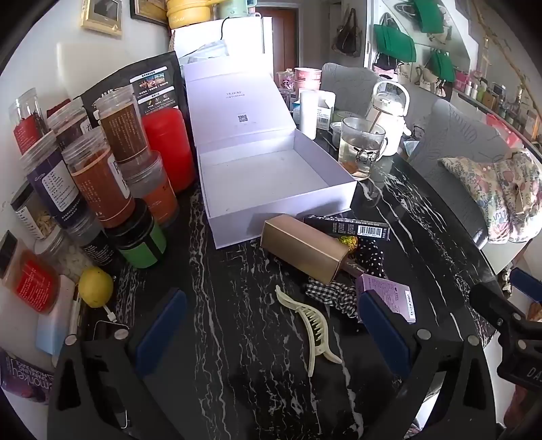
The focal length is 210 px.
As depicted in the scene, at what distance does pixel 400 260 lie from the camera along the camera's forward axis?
0.849 ft

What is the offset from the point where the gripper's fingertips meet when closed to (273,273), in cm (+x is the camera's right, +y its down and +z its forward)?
(0.5, 2.2, 12.7)

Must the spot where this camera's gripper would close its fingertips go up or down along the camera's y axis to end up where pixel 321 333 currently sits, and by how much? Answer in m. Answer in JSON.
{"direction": "down", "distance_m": 0.075}

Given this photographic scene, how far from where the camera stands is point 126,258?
23.7 cm

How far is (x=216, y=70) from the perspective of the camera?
15.93 inches

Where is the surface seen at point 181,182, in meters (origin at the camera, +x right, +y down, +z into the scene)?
(-0.165, -0.086, 0.357)

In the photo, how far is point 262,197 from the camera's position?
348 millimetres

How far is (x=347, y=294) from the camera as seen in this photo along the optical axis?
0.685 ft

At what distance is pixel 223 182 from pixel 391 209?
1.036 ft

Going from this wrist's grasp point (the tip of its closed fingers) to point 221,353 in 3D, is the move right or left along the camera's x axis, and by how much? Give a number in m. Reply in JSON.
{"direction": "left", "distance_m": 0.052}

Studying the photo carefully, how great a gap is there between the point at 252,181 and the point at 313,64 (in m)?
3.43

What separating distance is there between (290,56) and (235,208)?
13.172 feet

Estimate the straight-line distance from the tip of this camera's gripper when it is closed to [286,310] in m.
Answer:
0.11

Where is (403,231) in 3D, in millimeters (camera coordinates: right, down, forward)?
(221, 4, 294)

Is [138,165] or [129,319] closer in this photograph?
[129,319]

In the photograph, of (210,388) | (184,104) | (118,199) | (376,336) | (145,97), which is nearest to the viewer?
(376,336)

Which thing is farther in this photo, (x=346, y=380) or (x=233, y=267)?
(x=233, y=267)

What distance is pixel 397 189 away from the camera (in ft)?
1.21

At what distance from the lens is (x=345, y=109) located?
72.8 cm

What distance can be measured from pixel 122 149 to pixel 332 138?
501 millimetres

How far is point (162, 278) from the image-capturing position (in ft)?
0.83

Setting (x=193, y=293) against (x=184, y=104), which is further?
(x=184, y=104)

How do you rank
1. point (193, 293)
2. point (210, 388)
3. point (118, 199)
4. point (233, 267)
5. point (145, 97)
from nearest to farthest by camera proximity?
point (210, 388) < point (118, 199) < point (193, 293) < point (233, 267) < point (145, 97)

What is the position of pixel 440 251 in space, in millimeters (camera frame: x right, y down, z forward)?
(288, 38, 262)

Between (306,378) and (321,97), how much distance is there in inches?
24.97

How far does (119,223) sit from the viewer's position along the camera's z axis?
0.21m

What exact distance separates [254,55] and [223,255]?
19.60 inches
